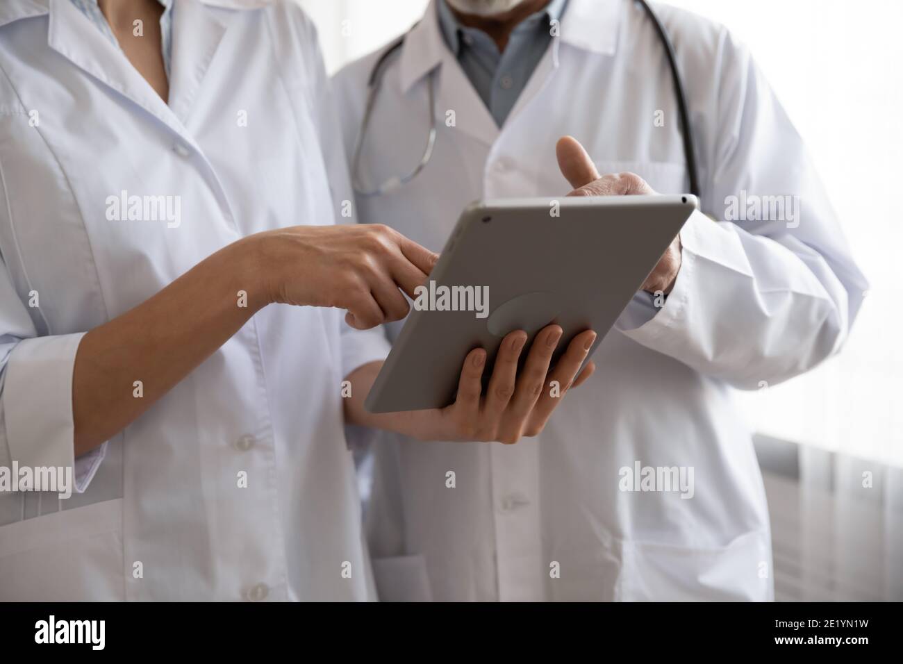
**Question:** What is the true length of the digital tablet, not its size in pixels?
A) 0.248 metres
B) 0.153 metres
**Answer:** A

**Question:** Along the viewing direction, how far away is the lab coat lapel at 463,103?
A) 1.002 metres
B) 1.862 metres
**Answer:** A

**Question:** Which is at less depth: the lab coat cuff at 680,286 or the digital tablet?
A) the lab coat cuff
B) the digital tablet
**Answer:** B

